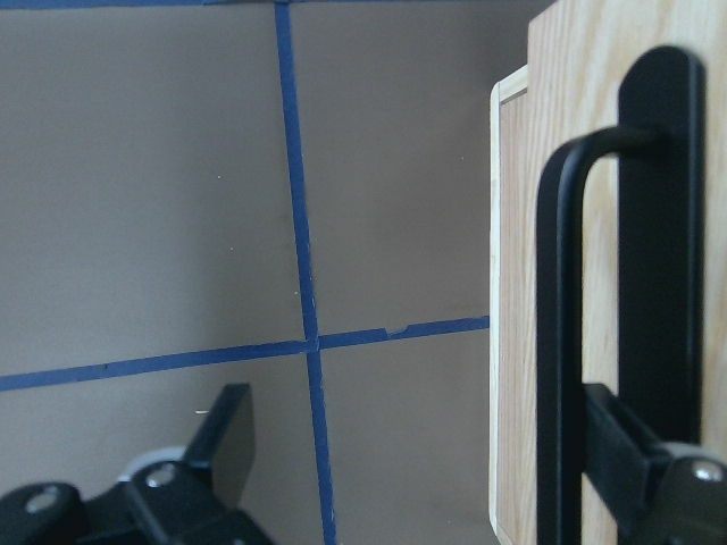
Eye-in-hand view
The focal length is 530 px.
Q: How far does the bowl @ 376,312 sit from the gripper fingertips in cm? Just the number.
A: Not visible.
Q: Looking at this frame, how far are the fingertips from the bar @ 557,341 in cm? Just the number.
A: 4.7
